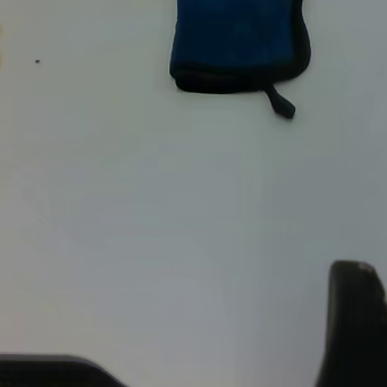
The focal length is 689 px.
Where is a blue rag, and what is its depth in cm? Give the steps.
Location: (236, 33)
Edge pixels: (174, 38), (310, 52)
Apparent size = √((310 − 174)² + (52 − 38)²) = 137 px
Real size ≈ 11.5 cm
Depth = focal length × real size ÷ apparent size = 689 × 11.5 ÷ 137 = 57.8 cm
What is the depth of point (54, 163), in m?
0.54
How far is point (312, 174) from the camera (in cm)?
52.9
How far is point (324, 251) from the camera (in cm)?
49.6
